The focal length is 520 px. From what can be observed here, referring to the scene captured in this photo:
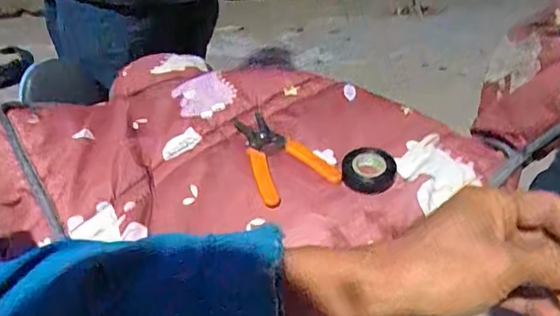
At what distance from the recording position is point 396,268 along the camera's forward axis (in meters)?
0.288

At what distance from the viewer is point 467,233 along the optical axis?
0.978 ft

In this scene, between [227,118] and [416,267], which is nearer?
[416,267]

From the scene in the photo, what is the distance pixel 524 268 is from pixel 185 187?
44.7 cm

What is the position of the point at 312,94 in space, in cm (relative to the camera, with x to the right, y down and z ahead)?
(4.6, -9.0, 73.7)

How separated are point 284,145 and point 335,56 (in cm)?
223.0

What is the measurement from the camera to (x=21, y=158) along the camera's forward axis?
0.695 m

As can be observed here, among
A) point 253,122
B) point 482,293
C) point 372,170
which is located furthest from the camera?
point 253,122

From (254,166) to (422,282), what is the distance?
1.191ft

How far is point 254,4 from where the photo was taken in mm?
2841

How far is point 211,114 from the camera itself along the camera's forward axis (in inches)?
28.58

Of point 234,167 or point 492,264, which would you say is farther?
point 234,167

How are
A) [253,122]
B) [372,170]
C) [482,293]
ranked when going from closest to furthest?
[482,293], [372,170], [253,122]

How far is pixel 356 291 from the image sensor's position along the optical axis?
28.8 centimetres

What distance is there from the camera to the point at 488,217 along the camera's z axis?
309 millimetres

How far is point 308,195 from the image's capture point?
23.37 inches

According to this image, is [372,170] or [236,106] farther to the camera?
[236,106]

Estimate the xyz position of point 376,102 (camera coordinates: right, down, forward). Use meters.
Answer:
(0.134, -0.077, 0.723)

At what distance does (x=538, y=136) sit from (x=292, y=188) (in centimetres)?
29.6

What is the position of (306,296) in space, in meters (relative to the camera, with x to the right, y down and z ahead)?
(0.015, 0.077, 0.291)

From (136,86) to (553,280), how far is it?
0.700 m

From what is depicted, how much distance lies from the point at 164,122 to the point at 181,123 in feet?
0.115

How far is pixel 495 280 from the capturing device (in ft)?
0.927
